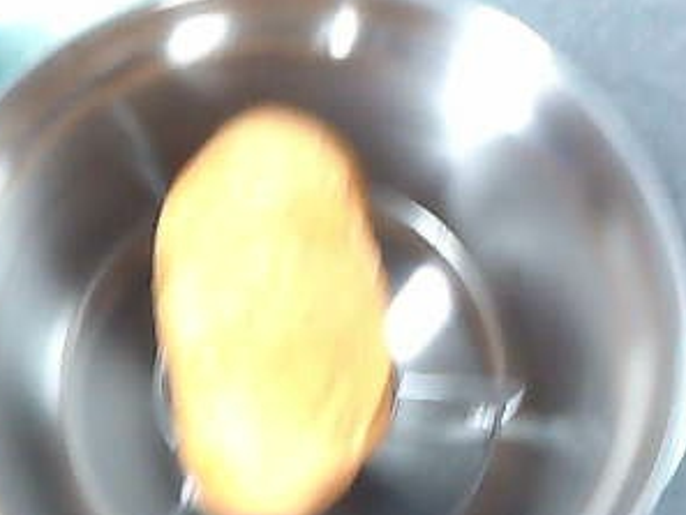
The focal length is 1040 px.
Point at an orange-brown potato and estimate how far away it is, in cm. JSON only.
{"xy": [266, 271], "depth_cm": 20.9}
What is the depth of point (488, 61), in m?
0.214
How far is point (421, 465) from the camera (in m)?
0.241
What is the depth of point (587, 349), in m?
0.215
